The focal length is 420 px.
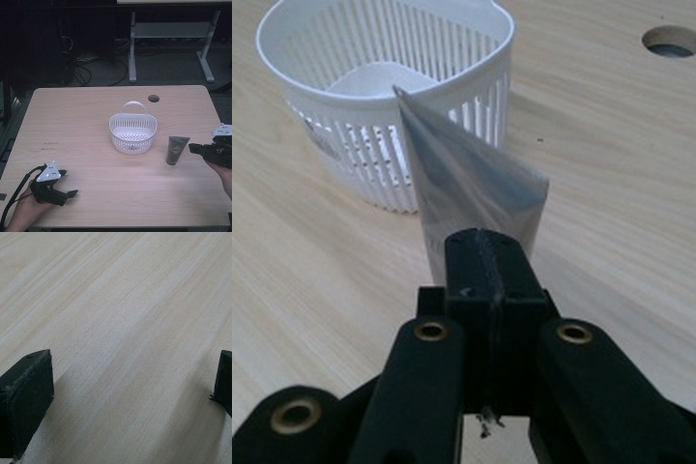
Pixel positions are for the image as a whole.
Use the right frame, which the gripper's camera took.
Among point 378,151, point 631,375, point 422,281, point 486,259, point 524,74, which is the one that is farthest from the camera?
point 524,74

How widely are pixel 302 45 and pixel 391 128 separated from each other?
0.131m

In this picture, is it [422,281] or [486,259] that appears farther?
[422,281]

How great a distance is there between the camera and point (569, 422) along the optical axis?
0.061m

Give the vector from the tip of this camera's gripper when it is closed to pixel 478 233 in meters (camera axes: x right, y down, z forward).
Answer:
(0.003, -0.006, 0.010)

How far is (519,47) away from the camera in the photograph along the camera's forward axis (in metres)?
0.389

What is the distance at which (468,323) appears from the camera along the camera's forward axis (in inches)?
3.14

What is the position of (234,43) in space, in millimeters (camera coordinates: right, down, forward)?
(-248, -205, 437)

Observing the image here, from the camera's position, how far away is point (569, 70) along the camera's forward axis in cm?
36.3

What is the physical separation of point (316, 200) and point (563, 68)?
0.235 metres

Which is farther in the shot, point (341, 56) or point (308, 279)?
point (341, 56)

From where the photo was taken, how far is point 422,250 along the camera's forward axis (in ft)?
0.880

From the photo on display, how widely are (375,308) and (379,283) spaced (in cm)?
1.7

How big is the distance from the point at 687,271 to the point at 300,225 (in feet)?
0.808

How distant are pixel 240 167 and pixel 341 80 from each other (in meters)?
0.107

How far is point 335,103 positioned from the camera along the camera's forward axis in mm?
204

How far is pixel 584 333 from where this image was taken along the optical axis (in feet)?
0.243

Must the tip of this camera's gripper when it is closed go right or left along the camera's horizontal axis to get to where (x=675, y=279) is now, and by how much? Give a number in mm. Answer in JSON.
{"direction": "right", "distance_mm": 118}

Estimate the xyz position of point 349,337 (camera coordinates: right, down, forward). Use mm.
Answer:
(-66, 61, 238)

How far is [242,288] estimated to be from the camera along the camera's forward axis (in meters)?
0.261

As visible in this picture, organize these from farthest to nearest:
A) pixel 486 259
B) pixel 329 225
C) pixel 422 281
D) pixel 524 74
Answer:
pixel 524 74 → pixel 329 225 → pixel 422 281 → pixel 486 259

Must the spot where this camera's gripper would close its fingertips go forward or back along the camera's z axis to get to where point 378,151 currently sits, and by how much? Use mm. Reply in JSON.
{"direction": "forward", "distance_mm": 116}

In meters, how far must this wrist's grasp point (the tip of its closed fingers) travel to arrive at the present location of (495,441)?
0.132

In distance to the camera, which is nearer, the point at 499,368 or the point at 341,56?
the point at 499,368

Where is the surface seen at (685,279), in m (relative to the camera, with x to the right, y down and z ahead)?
(0.124, 0.027, 0.244)

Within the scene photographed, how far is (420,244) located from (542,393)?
0.202 meters

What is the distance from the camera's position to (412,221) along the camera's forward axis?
0.283 m
